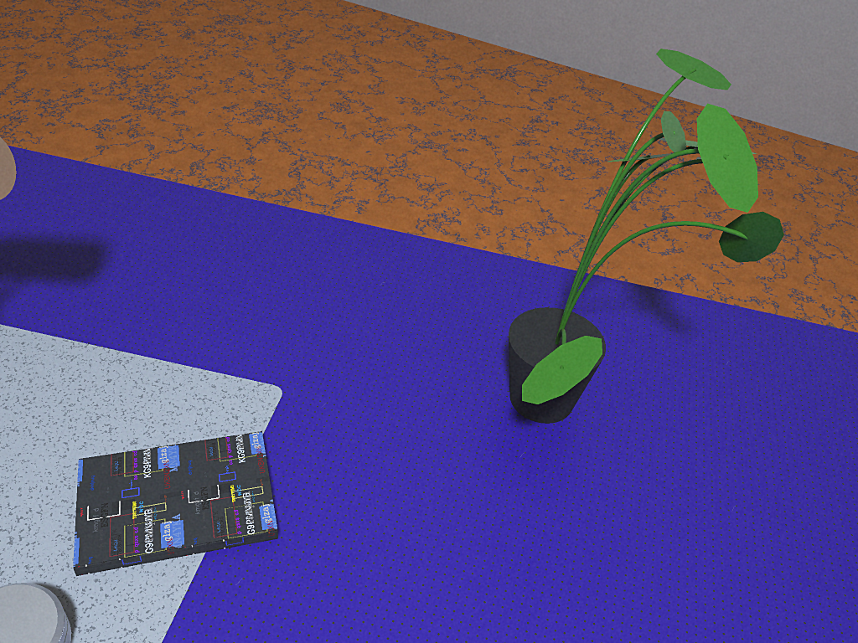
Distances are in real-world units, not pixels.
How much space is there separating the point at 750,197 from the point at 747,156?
3.1cm

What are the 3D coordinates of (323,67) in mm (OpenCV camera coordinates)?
(-440, -1057, 3326)

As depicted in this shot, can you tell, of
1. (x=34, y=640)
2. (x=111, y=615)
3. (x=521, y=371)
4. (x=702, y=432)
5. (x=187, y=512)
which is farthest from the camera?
(x=702, y=432)

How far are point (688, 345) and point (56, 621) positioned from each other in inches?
28.96

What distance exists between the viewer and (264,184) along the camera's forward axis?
2.649 metres

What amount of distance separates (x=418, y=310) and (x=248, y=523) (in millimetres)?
359

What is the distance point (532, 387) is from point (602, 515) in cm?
17.0

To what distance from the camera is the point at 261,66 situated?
3284mm

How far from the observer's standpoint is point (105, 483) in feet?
2.456

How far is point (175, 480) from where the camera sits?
758 millimetres

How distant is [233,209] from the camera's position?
1.111 metres

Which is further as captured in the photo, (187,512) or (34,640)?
(187,512)

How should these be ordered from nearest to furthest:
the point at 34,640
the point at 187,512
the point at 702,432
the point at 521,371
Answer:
the point at 34,640, the point at 187,512, the point at 521,371, the point at 702,432

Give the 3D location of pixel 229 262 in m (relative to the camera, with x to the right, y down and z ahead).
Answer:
(-0.256, -0.076, 1.025)

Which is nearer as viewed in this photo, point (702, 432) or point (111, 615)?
point (111, 615)

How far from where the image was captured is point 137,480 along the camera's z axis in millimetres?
754

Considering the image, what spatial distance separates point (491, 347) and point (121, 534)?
45.0 cm

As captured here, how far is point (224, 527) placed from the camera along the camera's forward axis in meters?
0.725

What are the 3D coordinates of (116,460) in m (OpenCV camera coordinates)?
(-0.301, 0.133, 0.769)

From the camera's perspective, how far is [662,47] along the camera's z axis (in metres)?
3.300

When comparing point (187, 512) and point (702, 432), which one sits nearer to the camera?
point (187, 512)

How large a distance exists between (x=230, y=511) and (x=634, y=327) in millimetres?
538

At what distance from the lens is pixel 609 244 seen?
2566mm
